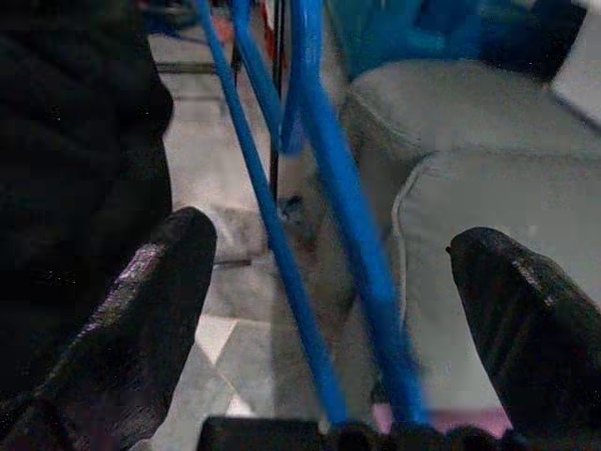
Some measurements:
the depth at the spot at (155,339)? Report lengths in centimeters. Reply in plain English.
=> Along the camera's viewing axis, the spot at (155,339) is 6.9 cm out.
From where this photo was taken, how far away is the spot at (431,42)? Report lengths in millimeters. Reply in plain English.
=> From the viewpoint of this photo, the spot at (431,42) is 521 mm away.
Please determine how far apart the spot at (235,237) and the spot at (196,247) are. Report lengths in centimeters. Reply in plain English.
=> The spot at (196,247) lies at a distance from the spot at (235,237) of about 83.7 cm.
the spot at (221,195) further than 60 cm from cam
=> Yep.
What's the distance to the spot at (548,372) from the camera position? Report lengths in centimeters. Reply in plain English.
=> The camera is separated from the spot at (548,372) by 6.9 cm.
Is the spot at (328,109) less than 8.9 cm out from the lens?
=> Nope.
